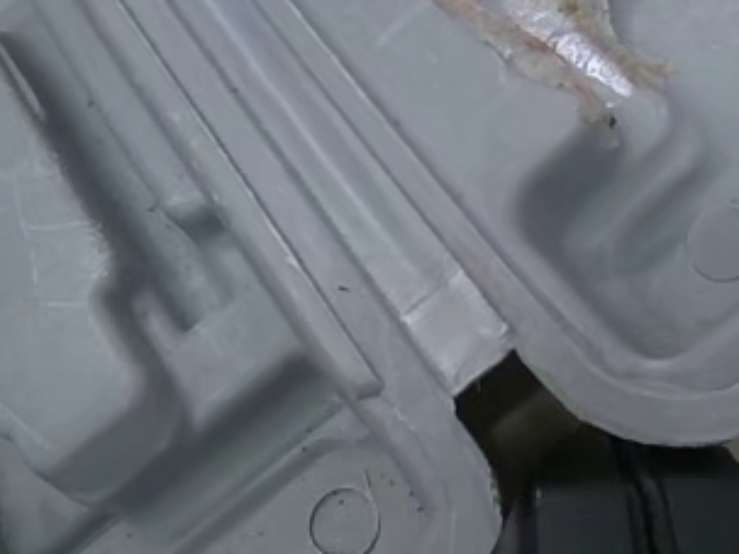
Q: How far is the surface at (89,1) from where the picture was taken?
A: 5.0 inches.
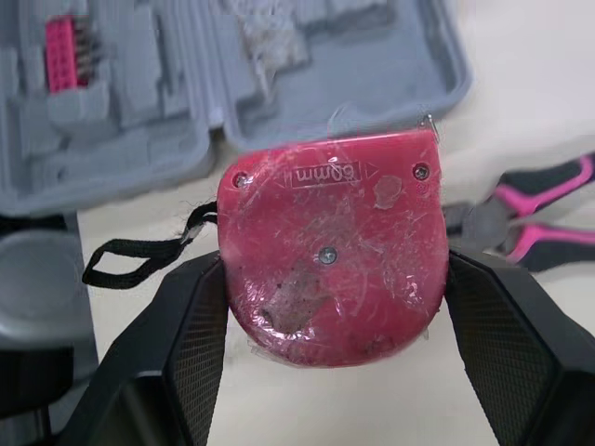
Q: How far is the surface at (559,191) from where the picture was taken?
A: 6.7 inches.
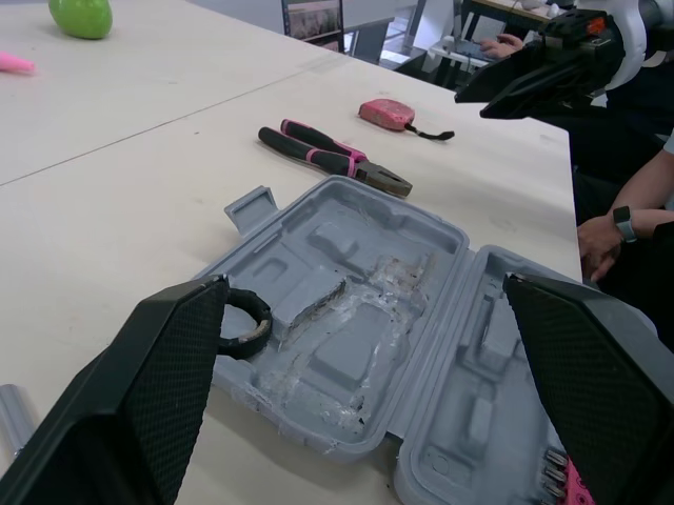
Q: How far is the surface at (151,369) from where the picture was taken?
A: 2.5 inches.
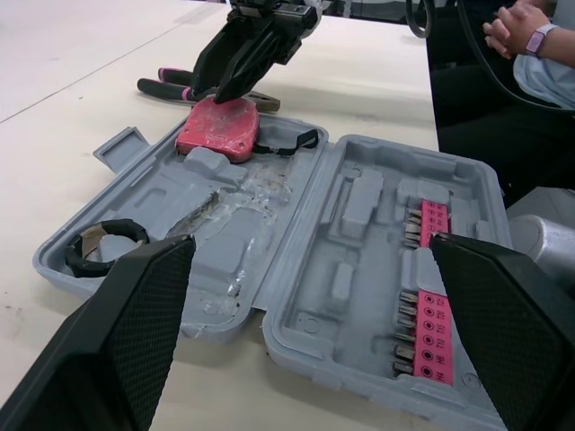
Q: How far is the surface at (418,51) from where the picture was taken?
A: 25.5 inches.
